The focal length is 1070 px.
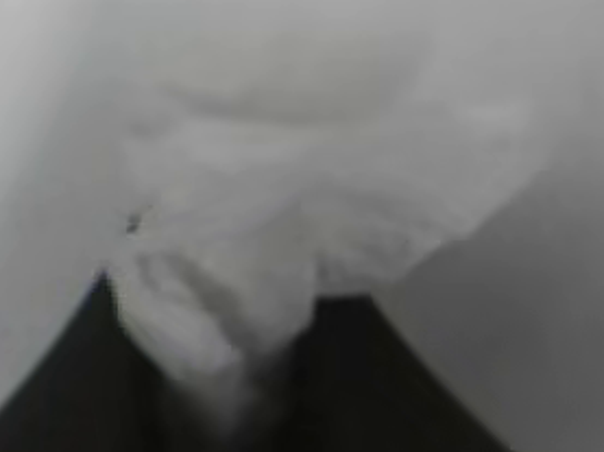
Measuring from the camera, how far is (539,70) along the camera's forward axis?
0.121 metres

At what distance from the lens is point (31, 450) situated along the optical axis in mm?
79

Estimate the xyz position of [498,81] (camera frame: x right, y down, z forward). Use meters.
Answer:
(0.022, -0.016, 0.121)

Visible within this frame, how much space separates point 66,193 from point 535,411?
6.1 cm

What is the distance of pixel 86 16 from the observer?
0.381 feet

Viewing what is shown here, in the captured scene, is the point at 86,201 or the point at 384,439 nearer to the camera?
the point at 384,439

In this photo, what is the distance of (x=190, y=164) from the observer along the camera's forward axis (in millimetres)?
121

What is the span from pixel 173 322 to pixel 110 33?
0.113 feet

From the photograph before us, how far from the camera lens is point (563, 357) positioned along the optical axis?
0.428ft

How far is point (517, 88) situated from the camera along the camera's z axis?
121 millimetres

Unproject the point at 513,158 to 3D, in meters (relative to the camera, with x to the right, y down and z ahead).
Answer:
(0.024, -0.008, 0.123)

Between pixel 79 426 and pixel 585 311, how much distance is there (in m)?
0.068

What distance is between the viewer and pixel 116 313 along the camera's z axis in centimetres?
9.9

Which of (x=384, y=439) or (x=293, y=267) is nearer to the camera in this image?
(x=384, y=439)

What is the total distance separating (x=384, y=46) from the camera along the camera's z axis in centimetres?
11.9

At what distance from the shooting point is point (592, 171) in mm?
124

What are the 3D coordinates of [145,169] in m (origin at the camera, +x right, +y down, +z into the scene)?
(-0.018, -0.006, 0.122)

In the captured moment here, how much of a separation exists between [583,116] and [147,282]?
53mm
